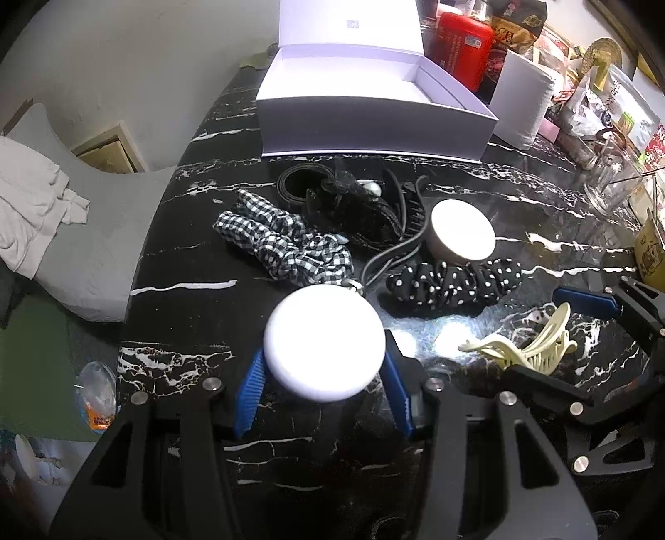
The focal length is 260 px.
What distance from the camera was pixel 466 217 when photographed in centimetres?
15.4

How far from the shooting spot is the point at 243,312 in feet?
0.474

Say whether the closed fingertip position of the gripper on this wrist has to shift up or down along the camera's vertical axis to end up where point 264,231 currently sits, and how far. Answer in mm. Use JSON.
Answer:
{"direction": "up", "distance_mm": 54}

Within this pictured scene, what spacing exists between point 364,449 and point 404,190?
16.5 cm

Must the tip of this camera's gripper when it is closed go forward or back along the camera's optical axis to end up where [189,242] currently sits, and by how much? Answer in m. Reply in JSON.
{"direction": "forward", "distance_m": 0.038}

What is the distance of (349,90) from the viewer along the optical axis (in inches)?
11.17

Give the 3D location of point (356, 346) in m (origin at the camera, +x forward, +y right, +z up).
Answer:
(0.092, 0.012, -0.030)

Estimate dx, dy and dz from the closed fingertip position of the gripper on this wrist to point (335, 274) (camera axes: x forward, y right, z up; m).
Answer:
(0.004, 0.006, 0.031)

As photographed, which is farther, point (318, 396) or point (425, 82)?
point (425, 82)

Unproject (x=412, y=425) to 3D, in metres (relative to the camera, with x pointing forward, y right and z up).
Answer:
(0.062, 0.026, -0.047)

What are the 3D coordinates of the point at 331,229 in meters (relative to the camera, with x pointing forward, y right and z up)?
(0.144, 0.004, 0.021)

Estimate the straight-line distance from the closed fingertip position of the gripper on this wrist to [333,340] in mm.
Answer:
38

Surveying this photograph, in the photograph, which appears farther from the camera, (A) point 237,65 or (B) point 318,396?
(A) point 237,65

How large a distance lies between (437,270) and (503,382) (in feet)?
0.241

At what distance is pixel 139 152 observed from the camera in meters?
0.615

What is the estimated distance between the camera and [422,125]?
0.614 ft

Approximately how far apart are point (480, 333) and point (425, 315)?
0.135ft

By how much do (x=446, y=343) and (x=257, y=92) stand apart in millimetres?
380

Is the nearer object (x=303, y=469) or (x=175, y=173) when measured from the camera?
(x=303, y=469)

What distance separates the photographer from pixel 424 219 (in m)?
0.151

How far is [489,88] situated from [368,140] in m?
0.364

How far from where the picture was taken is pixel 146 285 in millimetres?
152

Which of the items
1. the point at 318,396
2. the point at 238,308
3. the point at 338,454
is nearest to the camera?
the point at 318,396

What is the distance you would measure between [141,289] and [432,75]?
0.426 meters

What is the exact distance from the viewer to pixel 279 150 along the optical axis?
0.212 metres

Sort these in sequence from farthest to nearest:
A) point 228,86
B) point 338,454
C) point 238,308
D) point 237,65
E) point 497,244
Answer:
point 237,65 → point 228,86 → point 497,244 → point 238,308 → point 338,454

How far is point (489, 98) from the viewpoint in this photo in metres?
0.328
